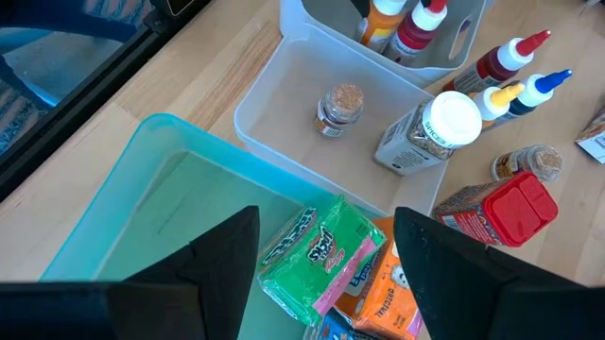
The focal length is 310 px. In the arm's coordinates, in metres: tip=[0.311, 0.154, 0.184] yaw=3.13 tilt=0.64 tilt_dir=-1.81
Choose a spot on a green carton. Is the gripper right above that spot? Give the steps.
Green carton: at (317, 250)
Going straight down, the gripper lands at: (290, 235)
Gap right in the picture ≈ 0.011 m
Gap up in the picture ≈ -0.010 m
Picture right, in the arm's axes = (cos(yaw), sin(yaw)) = (cos(3.13), sin(3.13)) = (-1.000, 0.012)
Picture up, in the arm's axes = (-sin(yaw), cos(yaw)) = (-0.012, -1.000)
Move = gap right * picture right + gap up * picture up = 0.011 * (-1.000, 0.012) + (-0.010) * (-0.012, -1.000) = (-0.011, 0.010) m
Goal = tip + move = (0.311, 0.154) + (-0.011, 0.010) = (0.300, 0.164) m
Length of the move = sqrt((-0.011)^2 + 0.010^2) = 0.015 m
Lined up (within 0.02 m)? 0.015 < 0.02, so yes
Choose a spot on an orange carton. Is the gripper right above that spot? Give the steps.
Orange carton: at (384, 289)
Going straight down, the gripper lands at: (290, 235)
Gap right in the picture ≈ 0.051 m
Gap up in the picture ≈ -0.031 m
Picture right, in the arm's axes = (cos(yaw), sin(yaw)) = (cos(3.13), sin(3.13)) = (-1.000, 0.012)
Picture up, in the arm's axes = (-sin(yaw), cos(yaw)) = (-0.012, -1.000)
Move = gap right * picture right + gap up * picture up = 0.051 * (-1.000, 0.012) + (-0.031) * (-0.012, -1.000) = (-0.051, 0.032) m
Goal = tip + move = (0.311, 0.154) + (-0.051, 0.032) = (0.260, 0.186) m
Length of the move = sqrt((-0.051)^2 + 0.032^2) = 0.060 m
Lined up (within 0.02 m)? 0.060 >= 0.02, so no
